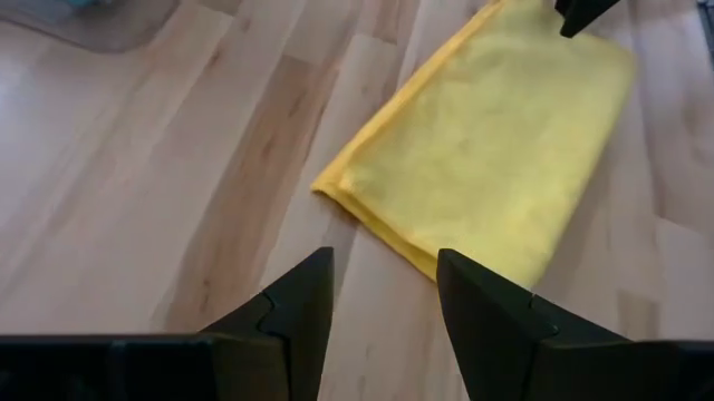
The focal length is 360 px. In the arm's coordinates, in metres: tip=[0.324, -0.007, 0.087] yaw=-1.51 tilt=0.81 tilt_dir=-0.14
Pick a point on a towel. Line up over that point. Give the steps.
Towel: pixel (491, 146)
Spot straight below the gripper: (339, 316)
Gap right in the image: about 0.111 m
Gap up in the image: about 0.125 m
Image right, in the arm's axes = (cos(yaw), sin(yaw)) = (cos(-1.51), sin(-1.51)) = (0.061, -0.998)
Image up, in the arm's axes = (-sin(yaw), cos(yaw)) = (0.998, 0.061)
Move = gap right * image right + gap up * image up = 0.111 * (0.061, -0.998) + 0.125 * (0.998, 0.061) = (0.132, -0.103) m
Target = tip + move = (0.324, -0.007) + (0.132, -0.103) = (0.456, -0.110) m
Distance to move = sqrt(0.132^2 + (-0.103)^2) = 0.167 m
Lined up before moving (within 0.02 m)? 0.167 >= 0.02, so no
